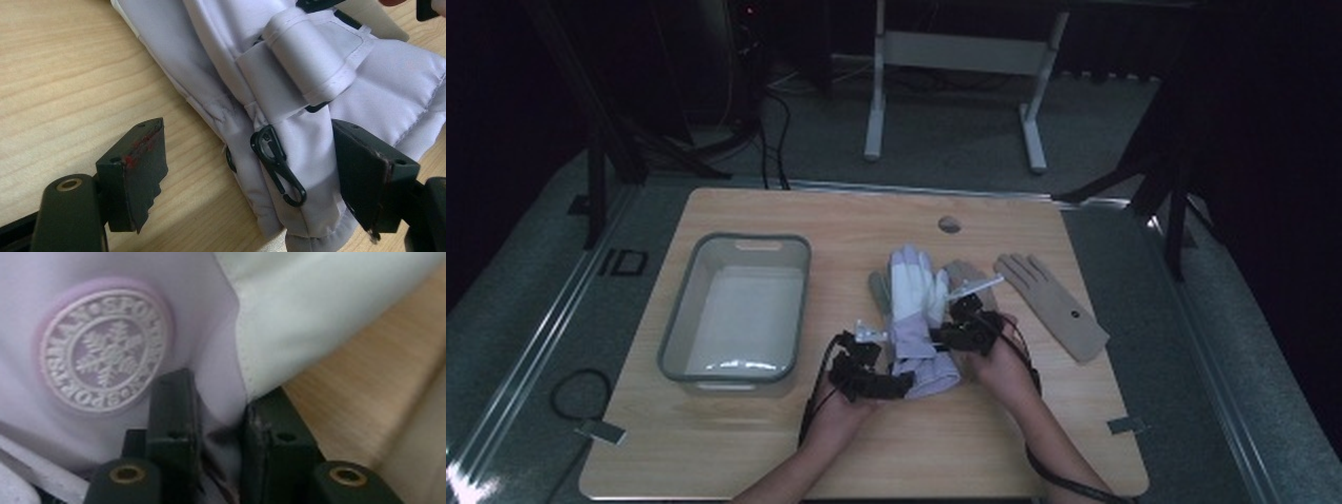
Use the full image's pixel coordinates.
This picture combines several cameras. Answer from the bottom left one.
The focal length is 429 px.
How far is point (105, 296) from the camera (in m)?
0.082
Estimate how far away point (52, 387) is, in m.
0.088
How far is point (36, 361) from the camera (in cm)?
8.5
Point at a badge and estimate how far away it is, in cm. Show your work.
Location: (105, 351)
Edge pixels: (57, 395), (154, 297)
Size in pixels = √((154 - 57)² + (395 - 297)²) = 138 px
Actual size ≈ 2.8 cm
Depth = focal length · actual size / size in pixels = 429 · 2.8 / 138 = 8.7 cm
